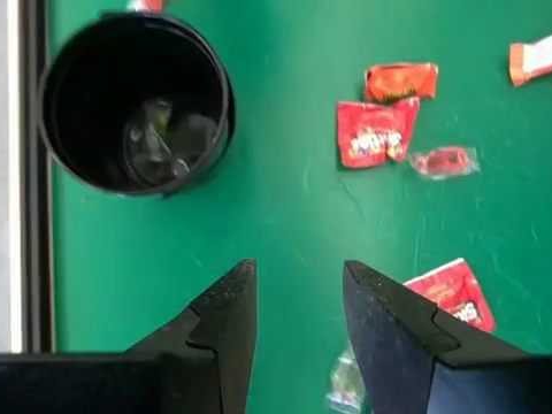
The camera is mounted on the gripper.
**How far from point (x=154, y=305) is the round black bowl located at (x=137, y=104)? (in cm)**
Around 20.6 centimeters

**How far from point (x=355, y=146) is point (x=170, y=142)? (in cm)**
Around 18.4 centimeters

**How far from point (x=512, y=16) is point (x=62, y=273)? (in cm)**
Around 54.5 centimeters

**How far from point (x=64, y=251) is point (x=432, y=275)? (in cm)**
Around 37.6 centimeters

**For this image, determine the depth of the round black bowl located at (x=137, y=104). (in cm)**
Around 37.9 centimeters

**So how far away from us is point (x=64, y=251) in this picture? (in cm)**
Around 38.1 centimeters

